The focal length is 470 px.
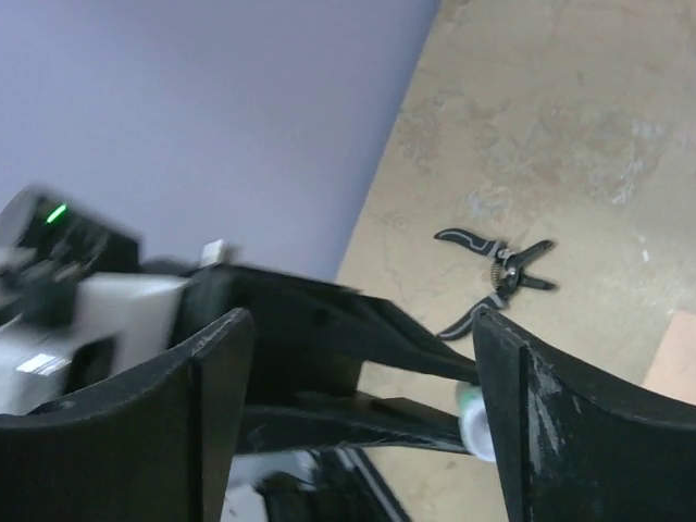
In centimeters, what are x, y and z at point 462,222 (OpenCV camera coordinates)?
(13.6, -4.6, 55.4)

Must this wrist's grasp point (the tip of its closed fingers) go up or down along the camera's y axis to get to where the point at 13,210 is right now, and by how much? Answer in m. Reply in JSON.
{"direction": "up", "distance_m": 0.050}

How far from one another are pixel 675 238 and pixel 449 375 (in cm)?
28.6

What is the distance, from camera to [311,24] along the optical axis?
0.639m

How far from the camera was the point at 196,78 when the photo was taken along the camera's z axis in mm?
607

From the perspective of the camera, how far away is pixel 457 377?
0.603 feet

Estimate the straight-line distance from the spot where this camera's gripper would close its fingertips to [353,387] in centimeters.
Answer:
9.5

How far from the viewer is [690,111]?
0.365m

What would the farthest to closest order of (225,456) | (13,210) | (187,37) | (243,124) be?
1. (243,124)
2. (187,37)
3. (13,210)
4. (225,456)

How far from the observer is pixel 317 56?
658 millimetres

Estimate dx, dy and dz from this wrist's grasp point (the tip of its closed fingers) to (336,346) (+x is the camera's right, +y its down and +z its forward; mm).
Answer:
(-9, 5, 36)

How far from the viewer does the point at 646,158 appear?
15.24 inches

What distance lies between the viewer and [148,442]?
0.263ft

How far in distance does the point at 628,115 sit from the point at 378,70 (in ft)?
1.286

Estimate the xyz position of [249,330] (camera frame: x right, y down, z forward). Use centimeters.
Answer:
(-3.1, 2.2, 14.9)

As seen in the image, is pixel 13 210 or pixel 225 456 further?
pixel 13 210

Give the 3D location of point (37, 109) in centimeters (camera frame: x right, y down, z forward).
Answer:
(-35.2, -17.2, 54.9)

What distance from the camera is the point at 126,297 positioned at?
0.168 meters

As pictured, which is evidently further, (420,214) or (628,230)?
(420,214)

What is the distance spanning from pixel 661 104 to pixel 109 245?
1.400 ft

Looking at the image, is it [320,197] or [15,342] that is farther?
[320,197]

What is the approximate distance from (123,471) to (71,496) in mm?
12

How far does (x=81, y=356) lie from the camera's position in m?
0.151

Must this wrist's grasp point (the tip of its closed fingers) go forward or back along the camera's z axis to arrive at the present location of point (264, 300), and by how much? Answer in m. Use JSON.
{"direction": "forward", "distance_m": 0.026}

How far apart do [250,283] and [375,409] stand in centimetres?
7.6

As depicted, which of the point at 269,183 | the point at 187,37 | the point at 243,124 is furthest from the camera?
the point at 269,183

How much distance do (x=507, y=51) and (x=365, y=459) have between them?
0.542 meters
